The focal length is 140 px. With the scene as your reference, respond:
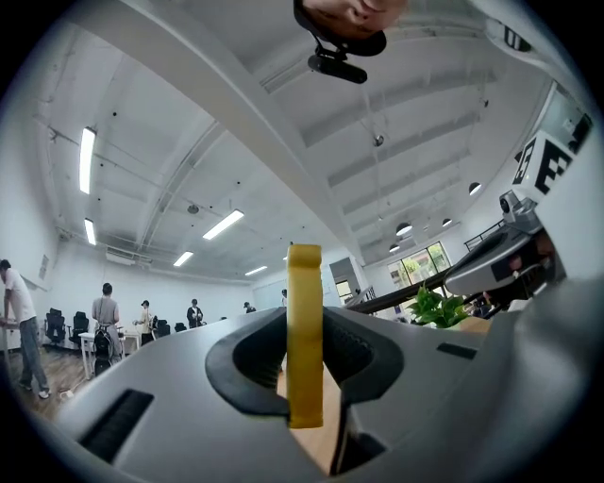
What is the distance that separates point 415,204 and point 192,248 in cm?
880.6

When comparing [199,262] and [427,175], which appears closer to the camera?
[427,175]

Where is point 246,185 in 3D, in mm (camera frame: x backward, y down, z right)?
(-3004, -1231, -1215)

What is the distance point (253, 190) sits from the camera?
319.5 cm

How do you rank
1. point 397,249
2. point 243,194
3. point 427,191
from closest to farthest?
point 243,194, point 427,191, point 397,249

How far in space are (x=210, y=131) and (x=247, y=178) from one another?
1.331m

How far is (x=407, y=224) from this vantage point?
12.045ft

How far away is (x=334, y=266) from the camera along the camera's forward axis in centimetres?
594.2

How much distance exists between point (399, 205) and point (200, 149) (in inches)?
256.06

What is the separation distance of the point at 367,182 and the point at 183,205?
4.886 metres

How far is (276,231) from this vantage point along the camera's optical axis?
5.144 metres

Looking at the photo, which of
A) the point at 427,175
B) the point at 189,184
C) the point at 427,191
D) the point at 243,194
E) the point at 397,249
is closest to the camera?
the point at 189,184

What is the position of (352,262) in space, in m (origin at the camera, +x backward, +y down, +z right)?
(-5.316, 0.905, 2.025)

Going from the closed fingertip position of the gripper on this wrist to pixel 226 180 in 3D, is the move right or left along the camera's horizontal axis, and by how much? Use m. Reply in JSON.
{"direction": "left", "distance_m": 1.573}

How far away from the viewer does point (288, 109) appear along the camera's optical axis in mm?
1815

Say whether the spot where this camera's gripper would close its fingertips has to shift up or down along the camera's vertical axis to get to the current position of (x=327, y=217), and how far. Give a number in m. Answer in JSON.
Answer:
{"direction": "up", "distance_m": 0.408}

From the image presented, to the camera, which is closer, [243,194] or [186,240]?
[243,194]

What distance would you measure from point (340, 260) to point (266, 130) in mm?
5708

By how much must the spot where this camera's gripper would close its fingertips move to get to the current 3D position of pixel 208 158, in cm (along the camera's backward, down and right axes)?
(-199.5, -153.1, -167.6)

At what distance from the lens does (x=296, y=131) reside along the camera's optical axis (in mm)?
2167

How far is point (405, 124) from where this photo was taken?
2233 millimetres

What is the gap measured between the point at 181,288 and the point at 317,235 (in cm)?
588.3

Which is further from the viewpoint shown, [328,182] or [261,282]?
[261,282]

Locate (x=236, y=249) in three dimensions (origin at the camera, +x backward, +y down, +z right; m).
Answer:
(-5.430, 0.402, -2.570)

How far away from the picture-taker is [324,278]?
5.970 meters

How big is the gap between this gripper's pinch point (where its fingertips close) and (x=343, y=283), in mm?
6024

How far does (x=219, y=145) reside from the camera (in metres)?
1.995
